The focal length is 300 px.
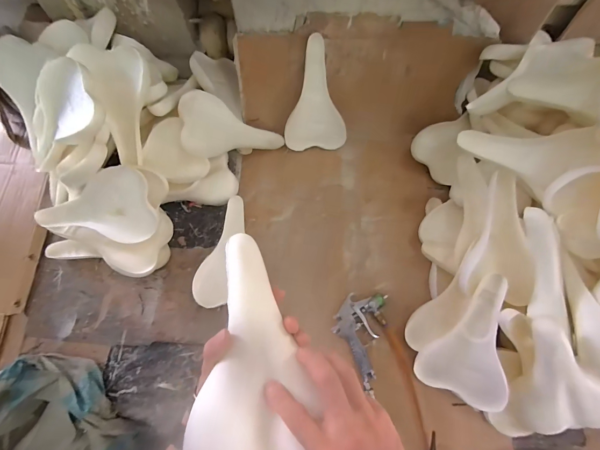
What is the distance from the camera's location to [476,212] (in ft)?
2.042

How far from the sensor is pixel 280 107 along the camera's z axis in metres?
0.782

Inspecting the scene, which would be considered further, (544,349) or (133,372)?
(133,372)

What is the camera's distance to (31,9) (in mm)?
1062

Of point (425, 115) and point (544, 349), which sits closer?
point (544, 349)

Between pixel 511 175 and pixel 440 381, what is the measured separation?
1.392 ft

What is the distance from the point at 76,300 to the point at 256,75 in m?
0.675

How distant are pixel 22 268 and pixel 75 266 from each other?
110 mm

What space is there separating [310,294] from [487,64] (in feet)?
2.292

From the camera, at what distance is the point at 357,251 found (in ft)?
2.361

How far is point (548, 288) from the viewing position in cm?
50.1

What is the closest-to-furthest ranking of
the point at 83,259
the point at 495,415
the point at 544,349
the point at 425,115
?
the point at 544,349 → the point at 495,415 → the point at 83,259 → the point at 425,115

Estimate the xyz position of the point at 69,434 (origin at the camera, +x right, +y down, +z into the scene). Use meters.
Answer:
(-0.745, 0.678, 0.968)

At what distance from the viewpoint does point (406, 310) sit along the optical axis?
65.8 cm

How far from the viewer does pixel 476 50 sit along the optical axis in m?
0.692

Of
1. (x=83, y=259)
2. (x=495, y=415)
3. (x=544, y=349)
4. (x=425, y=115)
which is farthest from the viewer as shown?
(x=425, y=115)

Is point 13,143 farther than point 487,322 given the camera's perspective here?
Yes

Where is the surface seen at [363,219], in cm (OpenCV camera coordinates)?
(15.8, -1.3, 74.9)

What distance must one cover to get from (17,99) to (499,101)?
104.8 centimetres

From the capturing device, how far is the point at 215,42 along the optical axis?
2.628 ft

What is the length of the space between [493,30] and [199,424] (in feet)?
2.954

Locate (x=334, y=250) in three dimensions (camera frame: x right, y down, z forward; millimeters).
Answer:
(83, 62, 724)

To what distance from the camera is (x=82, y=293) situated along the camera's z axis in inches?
27.59
